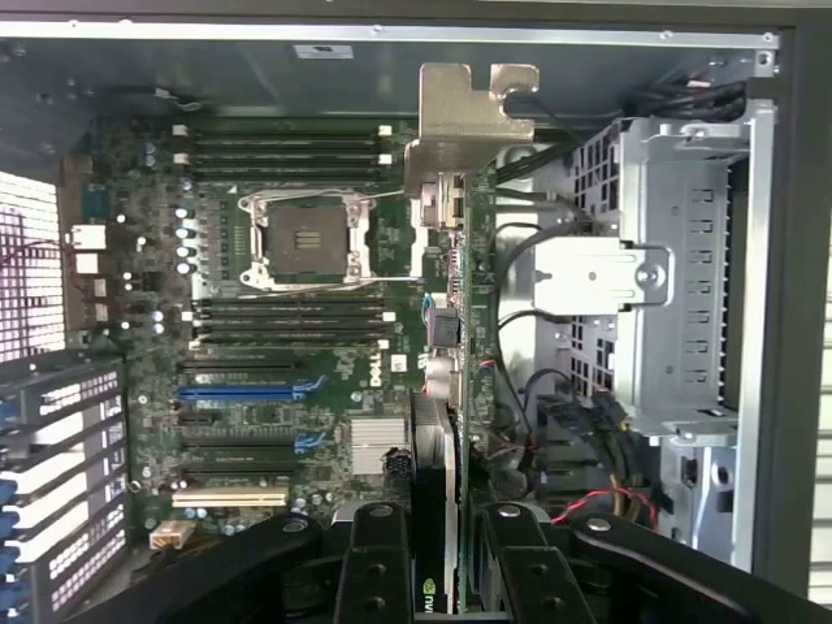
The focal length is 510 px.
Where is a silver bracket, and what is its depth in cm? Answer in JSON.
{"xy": [466, 126], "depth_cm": 11.1}
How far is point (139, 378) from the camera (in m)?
0.392
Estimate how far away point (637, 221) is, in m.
0.316
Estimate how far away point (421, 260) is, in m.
0.391
